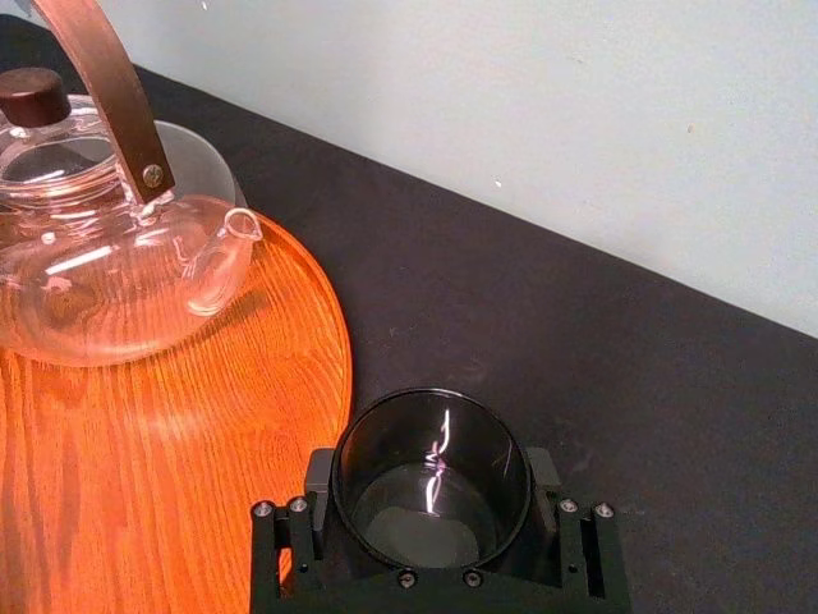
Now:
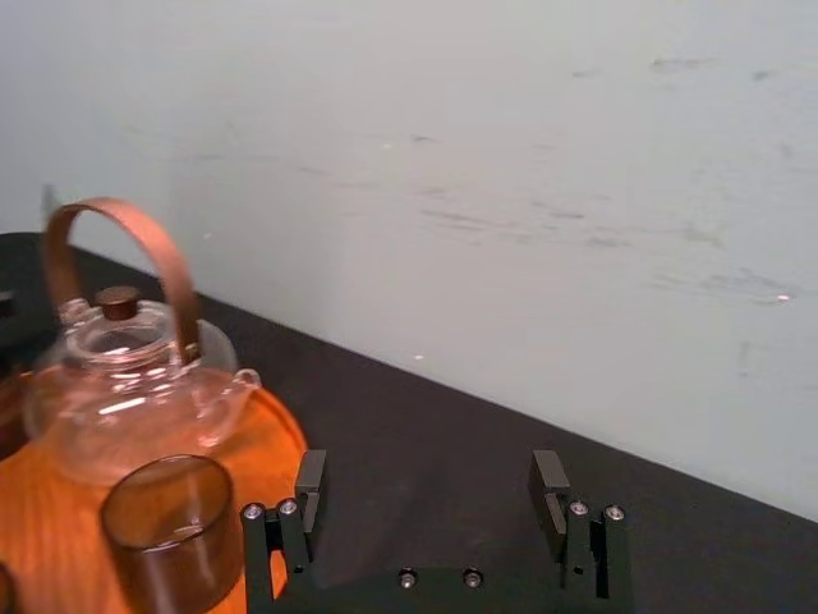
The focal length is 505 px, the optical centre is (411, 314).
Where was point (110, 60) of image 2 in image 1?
out of view
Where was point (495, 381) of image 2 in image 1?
[606, 222]
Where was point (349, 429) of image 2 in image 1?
[402, 284]
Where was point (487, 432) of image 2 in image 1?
[592, 296]
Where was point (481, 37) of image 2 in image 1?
out of view
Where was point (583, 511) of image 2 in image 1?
on the gripper
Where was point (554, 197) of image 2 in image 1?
out of view
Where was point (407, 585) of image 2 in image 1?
on the gripper
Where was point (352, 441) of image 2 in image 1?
[405, 303]
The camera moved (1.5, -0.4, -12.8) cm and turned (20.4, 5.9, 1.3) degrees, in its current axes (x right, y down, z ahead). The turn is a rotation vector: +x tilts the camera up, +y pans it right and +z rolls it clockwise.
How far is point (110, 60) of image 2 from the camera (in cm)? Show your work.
In image 1: out of view, so can't triangulate
Estimated depth ≈ 58.7 cm
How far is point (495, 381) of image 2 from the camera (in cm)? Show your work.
In image 1: (606, 222)
Lens distortion: small
With the camera's turn undone = (606, 222) rotated by (-20.4, -5.9, -1.3) degrees = (548, 400)
Parallax in x = 548 - 495 = 53 px
Pixels from centre = 548 - 411 = 137 px
Depth = (focal length * move right - pixels from centre * move ahead) / parallax = (505 * 1.5 - 137 * (-12.8)) / 53 = (757.5 - (-1753.6)) / 53 = 2511.1 / 53 = 47.4 cm
